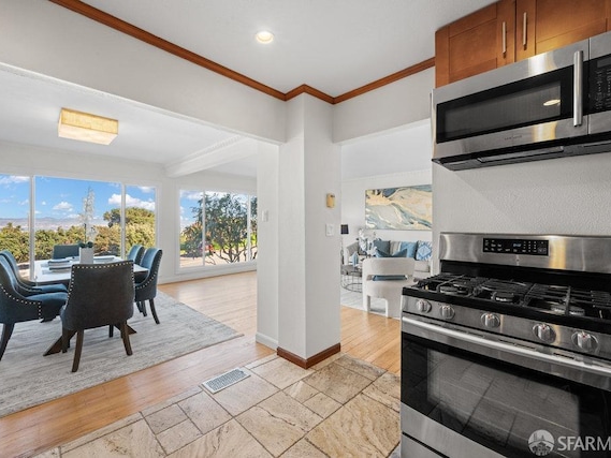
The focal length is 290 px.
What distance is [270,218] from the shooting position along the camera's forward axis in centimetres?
308

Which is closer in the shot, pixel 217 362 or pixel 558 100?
pixel 558 100

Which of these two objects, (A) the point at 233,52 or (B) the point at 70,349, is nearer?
(A) the point at 233,52

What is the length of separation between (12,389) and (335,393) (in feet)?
8.31

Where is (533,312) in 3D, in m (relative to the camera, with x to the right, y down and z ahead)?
(0.88, 0.33, 1.18)

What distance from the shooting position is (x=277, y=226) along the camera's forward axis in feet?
9.72

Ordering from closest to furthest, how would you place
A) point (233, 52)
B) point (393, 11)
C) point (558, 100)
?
point (558, 100) → point (393, 11) → point (233, 52)

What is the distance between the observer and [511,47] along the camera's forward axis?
1630mm

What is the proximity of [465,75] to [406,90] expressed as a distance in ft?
2.11

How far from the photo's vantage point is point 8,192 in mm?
4533

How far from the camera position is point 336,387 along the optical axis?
233 centimetres

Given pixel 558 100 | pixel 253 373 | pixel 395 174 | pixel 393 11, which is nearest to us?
pixel 558 100

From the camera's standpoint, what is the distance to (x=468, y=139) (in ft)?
5.34

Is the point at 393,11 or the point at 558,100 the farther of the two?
the point at 393,11

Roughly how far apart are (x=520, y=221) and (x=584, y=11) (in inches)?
40.6

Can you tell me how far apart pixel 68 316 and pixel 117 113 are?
226cm

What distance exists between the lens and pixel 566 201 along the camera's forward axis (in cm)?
159

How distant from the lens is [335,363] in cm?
274

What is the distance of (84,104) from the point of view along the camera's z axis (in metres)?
3.00

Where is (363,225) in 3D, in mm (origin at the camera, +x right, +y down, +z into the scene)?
(1595, -89, 8244)

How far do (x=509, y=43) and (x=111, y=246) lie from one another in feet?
21.8

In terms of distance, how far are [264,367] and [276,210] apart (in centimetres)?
149

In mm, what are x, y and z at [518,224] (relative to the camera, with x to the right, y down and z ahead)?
(1204, -24, 1724)
